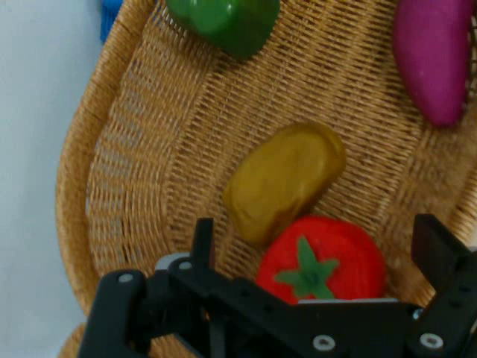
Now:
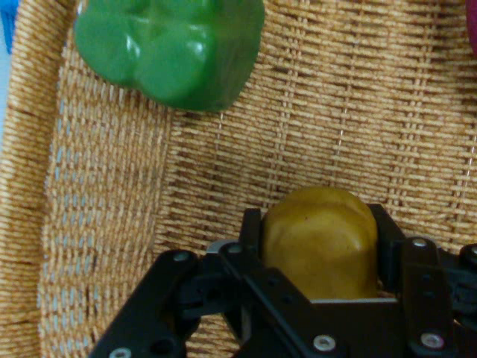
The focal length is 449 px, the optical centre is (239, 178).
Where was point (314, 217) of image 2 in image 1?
[285, 131]
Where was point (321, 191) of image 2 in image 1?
[294, 124]
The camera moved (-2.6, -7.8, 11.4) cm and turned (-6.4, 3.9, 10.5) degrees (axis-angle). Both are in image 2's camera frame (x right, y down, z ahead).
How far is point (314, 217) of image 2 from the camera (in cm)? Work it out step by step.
Same point in image 1: (285, 131)
Lens distortion: small
With the camera's turn undone = (285, 131) rotated by (6.4, -3.9, -10.5) degrees = (241, 75)
Shift in y = 75 - 217 = -142 px
Pixels from centre = 75 - 178 = -103 px
Depth = (focal length * move down - pixels from centre * move ahead) / shift = (449 * (-7.8) - (-103) * 11.4) / (-142) = (-3502.2 - (-1174.2)) / (-142) = -2328 / (-142) = 16.4 cm
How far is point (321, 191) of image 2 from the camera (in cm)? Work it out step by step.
Same point in image 1: (294, 124)
Lens distortion: small
With the camera's turn undone = (294, 124) rotated by (6.4, -3.9, -10.5) degrees = (249, 66)
Shift in y = 66 - 191 = -125 px
Pixels from centre = 66 - 178 = -112 px
Depth = (focal length * move down - pixels from centre * move ahead) / shift = (449 * (-7.8) - (-112) * 11.4) / (-125) = (-3502.2 - (-1276.8)) / (-125) = -2225.4 / (-125) = 17.8 cm
